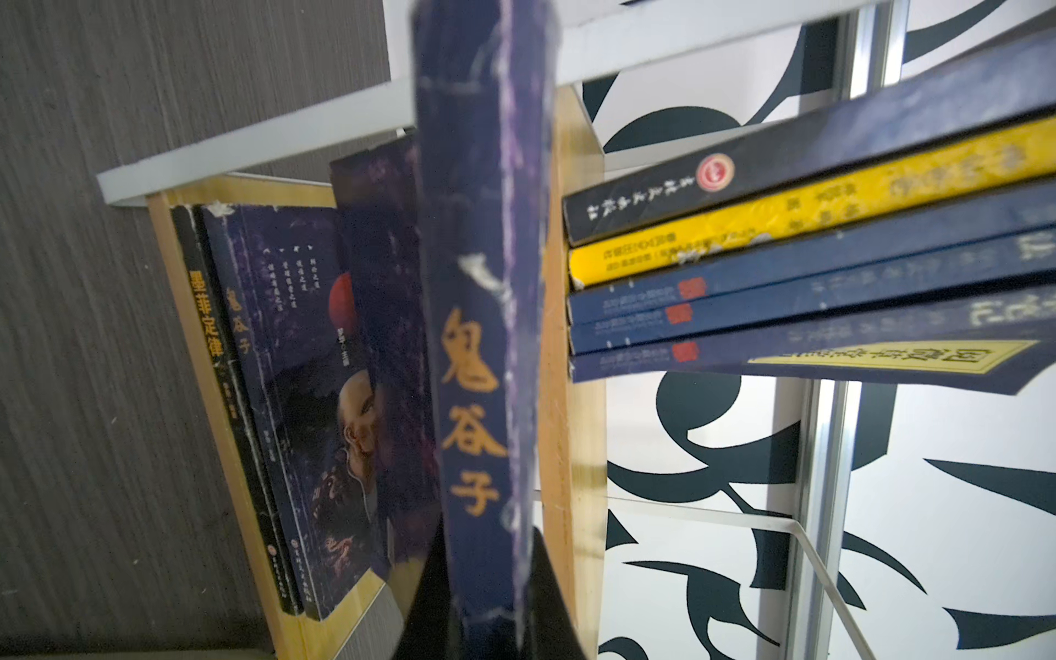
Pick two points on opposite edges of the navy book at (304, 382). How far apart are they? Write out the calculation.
Real size ≈ 20.8 cm
Edge pixels: (270, 206), (345, 594)
Apparent size = √((345 - 270)² + (594 - 206)²) = 395 px
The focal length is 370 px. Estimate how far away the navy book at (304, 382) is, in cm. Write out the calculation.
Distance from the camera = focal length · real size / apparent size = 370 · 20.8 / 395 = 19.5 cm
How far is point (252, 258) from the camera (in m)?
0.17
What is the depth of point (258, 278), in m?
0.17
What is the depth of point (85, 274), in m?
0.16
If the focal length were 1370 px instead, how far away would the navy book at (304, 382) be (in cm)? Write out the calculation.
Distance from the camera = focal length · real size / apparent size = 1370 · 20.8 / 395 = 72.1 cm
